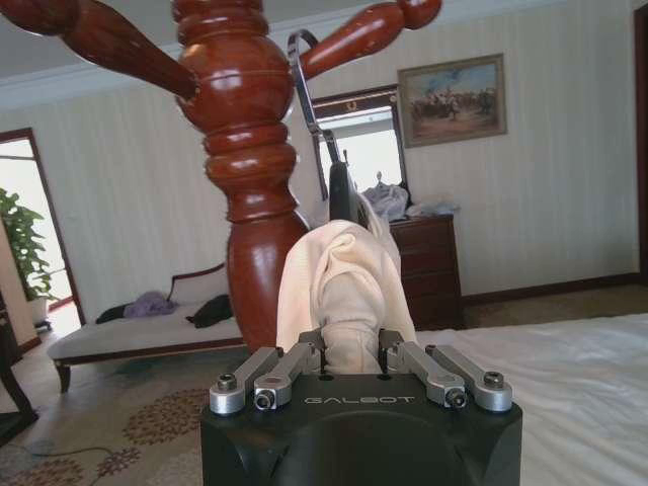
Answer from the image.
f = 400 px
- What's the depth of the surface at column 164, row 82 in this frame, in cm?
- about 23.5 centimetres
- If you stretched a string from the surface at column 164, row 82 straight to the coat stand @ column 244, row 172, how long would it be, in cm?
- about 7.8 centimetres
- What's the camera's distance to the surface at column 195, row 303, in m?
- about 3.381 metres
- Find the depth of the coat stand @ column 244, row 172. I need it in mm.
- about 289 millimetres
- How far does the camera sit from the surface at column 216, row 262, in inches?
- about 137.3 inches
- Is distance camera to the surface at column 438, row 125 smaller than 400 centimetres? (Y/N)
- Y
